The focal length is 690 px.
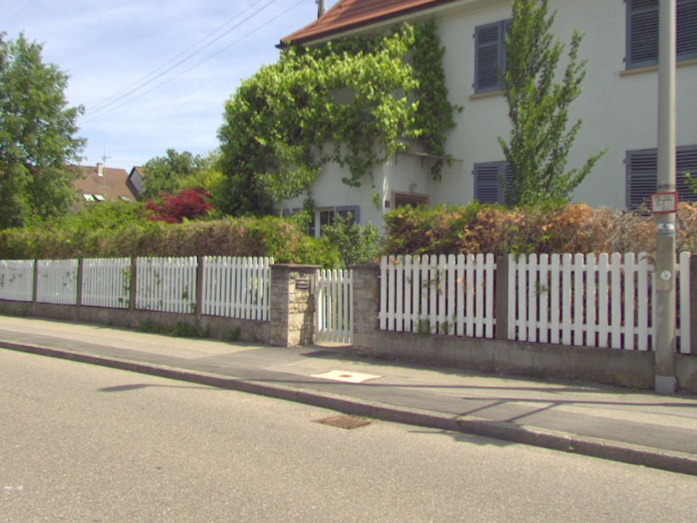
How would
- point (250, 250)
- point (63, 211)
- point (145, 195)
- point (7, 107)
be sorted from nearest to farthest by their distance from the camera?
point (250, 250) → point (7, 107) → point (63, 211) → point (145, 195)

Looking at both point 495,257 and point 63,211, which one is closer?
point 495,257

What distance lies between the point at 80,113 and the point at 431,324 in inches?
1507

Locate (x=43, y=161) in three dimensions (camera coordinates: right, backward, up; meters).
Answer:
(-17.76, -39.41, 5.68)

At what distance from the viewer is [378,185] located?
1476 cm

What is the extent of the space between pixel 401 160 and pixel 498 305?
24.3ft

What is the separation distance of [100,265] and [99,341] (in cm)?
271

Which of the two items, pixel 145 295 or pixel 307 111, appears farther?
pixel 307 111

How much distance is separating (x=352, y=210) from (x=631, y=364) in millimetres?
8723

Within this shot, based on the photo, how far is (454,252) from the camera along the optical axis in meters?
9.03

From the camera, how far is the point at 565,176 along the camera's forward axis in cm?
902

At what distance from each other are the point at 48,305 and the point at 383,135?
28.8ft

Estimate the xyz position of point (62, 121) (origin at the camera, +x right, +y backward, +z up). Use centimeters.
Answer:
(-1757, -4153, 835)

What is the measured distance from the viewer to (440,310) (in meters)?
8.93

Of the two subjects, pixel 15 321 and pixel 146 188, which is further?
pixel 146 188

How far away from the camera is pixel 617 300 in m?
7.56

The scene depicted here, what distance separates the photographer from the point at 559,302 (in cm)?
781

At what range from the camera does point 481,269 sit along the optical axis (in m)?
8.44

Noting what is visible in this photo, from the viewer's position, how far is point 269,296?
11.0 meters

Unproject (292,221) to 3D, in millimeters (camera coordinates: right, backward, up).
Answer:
(-1098, -13478, 767)

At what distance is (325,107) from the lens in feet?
50.8

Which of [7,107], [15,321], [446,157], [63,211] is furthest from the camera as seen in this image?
[63,211]

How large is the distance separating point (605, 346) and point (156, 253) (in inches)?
374
